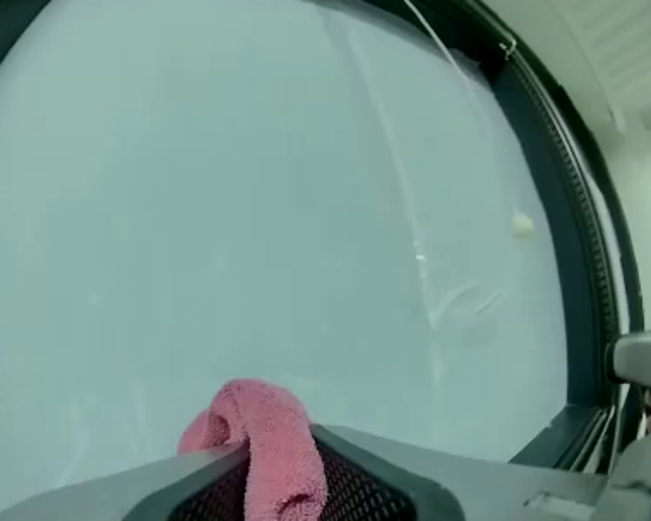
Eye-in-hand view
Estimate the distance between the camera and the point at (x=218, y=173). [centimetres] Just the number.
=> 16.6
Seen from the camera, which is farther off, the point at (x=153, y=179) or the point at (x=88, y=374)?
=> point at (x=153, y=179)
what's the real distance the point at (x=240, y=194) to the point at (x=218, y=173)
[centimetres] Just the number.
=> 2.2
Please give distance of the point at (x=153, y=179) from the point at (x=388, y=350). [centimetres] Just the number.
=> 20.7
